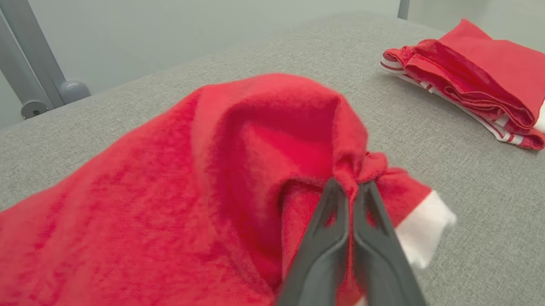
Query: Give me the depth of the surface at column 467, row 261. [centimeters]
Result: 18.1 cm
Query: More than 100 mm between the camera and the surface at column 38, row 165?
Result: yes
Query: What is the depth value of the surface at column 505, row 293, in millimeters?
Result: 167 mm
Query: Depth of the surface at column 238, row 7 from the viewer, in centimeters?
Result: 71.1 cm
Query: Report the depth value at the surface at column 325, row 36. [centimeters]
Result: 42.1 cm
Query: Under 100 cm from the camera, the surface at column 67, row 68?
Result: yes
